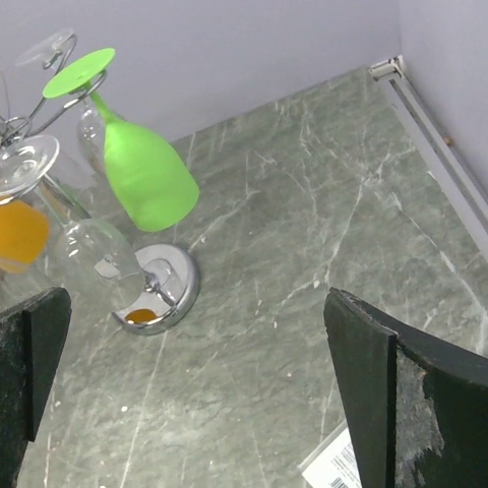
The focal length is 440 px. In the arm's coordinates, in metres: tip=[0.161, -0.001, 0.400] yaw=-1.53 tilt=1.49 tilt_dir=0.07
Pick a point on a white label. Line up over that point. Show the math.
White label: at (332, 460)
Spot straight below the gripper: (341, 467)
Gap right in the image ≈ -0.007 m
Gap up in the image ≈ 0.005 m
Image right, in the arm's axes = (cos(yaw), sin(yaw)) = (cos(-1.53), sin(-1.53)) = (0.041, -0.999)
Image up, in the arm's axes = (-sin(yaw), cos(yaw)) = (0.999, 0.041)
Move = gap right * image right + gap up * image up = -0.007 * (0.041, -0.999) + 0.005 * (0.999, 0.041) = (0.005, 0.007) m
New position = tip + move = (0.161, -0.001) + (0.005, 0.007) = (0.166, 0.006) m
Length of the move = sqrt(0.005^2 + 0.007^2) = 0.009 m
Lined up already (within 0.02 m)? 0.009 < 0.02, so yes
